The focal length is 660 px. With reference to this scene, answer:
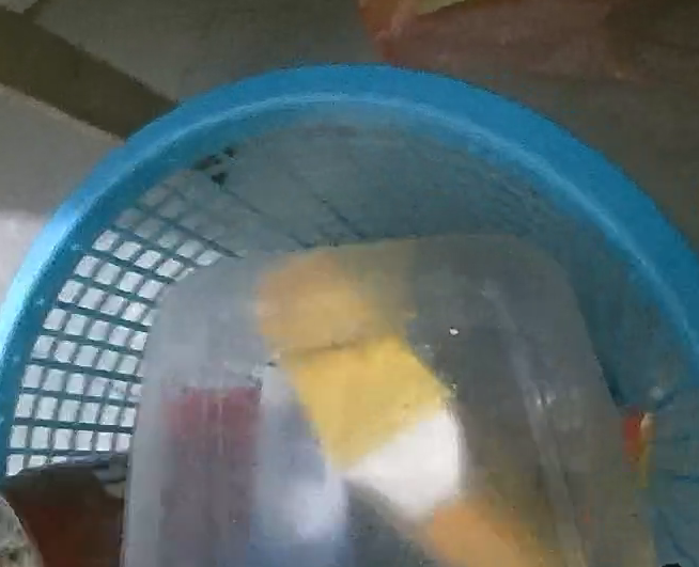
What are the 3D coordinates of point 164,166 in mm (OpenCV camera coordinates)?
(-58, -38, 198)

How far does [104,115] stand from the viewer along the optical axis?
1.180 ft

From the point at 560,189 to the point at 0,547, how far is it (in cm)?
14.8

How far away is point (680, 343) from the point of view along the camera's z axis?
12.0 centimetres

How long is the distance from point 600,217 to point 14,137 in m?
0.646

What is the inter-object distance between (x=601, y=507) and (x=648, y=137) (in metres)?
0.279

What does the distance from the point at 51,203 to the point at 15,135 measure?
0.425 feet

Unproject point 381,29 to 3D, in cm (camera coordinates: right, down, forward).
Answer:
(1.2, -11.7, 28.4)

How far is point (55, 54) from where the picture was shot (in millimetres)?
315

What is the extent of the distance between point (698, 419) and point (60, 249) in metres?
0.195

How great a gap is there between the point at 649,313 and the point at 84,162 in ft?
1.709

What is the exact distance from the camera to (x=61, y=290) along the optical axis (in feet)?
0.735

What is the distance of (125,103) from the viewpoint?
37.0 cm

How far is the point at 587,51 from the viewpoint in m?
0.317

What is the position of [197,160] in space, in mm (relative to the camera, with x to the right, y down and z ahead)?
(-47, -39, 200)

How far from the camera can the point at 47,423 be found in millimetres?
210

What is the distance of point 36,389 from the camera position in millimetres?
209

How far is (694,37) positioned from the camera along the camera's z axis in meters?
0.301
